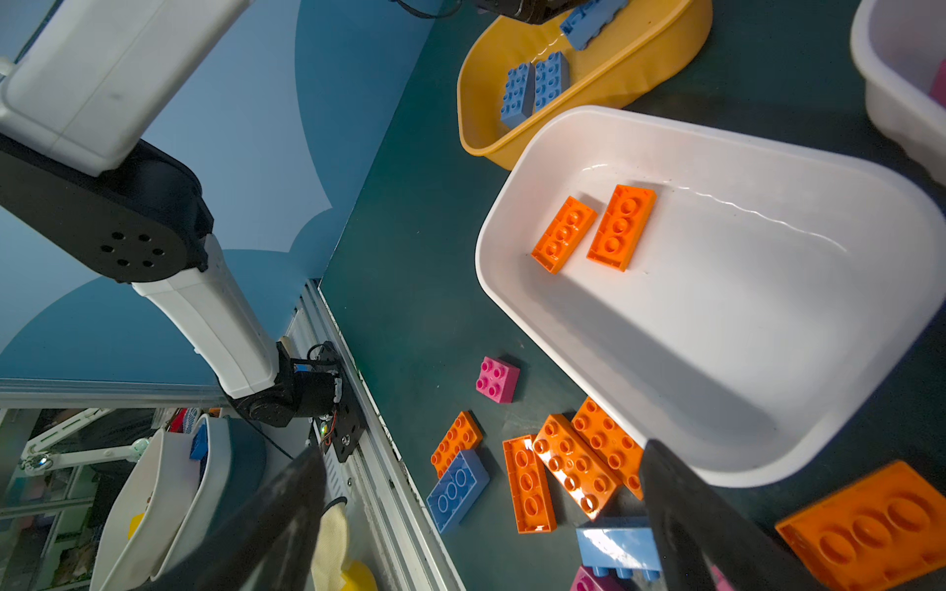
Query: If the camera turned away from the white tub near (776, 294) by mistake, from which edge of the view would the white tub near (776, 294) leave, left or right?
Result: right
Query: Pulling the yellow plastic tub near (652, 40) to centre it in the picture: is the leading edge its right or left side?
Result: left
